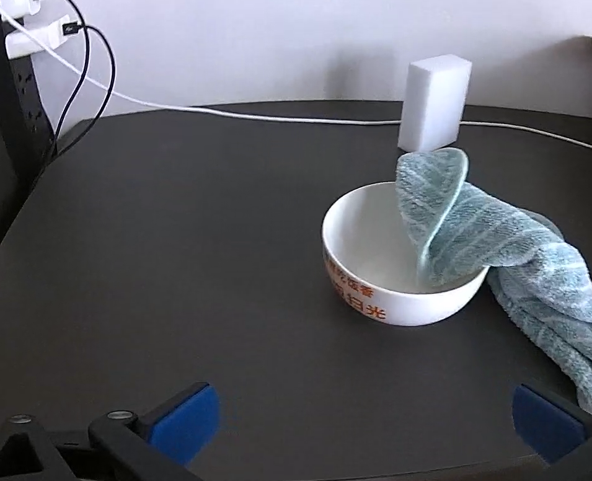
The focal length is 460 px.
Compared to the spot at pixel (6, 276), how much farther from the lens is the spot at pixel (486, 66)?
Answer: ~16.1 centimeters
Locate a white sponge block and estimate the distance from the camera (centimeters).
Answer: (434, 105), 42.3 centimeters
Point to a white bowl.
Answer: (394, 268)
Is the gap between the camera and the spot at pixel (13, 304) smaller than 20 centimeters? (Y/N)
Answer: N
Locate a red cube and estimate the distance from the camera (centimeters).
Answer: red cube not visible
